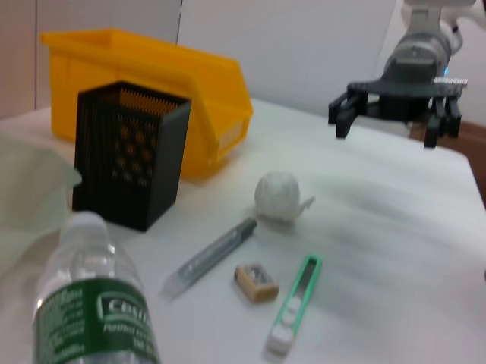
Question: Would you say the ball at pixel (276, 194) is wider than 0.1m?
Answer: no

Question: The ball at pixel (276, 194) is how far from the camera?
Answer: around 17.5in

